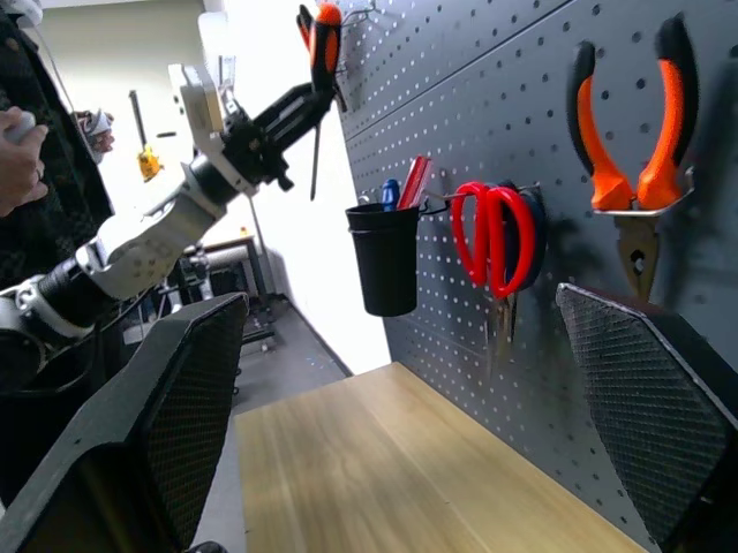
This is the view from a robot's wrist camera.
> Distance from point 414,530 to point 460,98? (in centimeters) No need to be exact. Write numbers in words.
forty centimetres
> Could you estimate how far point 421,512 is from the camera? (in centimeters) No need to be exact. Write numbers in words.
forty-four centimetres
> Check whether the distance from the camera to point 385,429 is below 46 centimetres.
no
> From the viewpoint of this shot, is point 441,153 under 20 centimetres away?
no
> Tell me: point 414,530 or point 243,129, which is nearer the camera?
point 243,129
